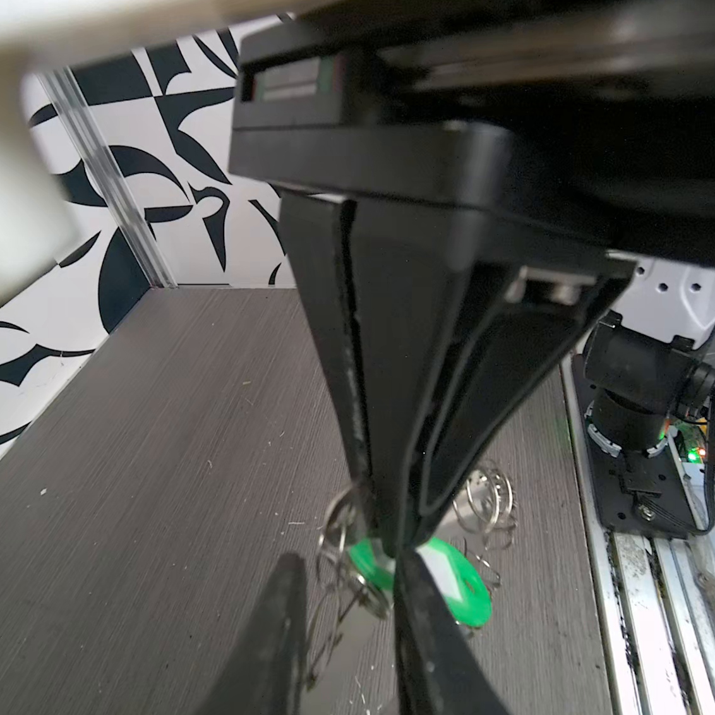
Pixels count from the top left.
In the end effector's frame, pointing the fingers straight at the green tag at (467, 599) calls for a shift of 4 centimeters to the right and 3 centimeters down.
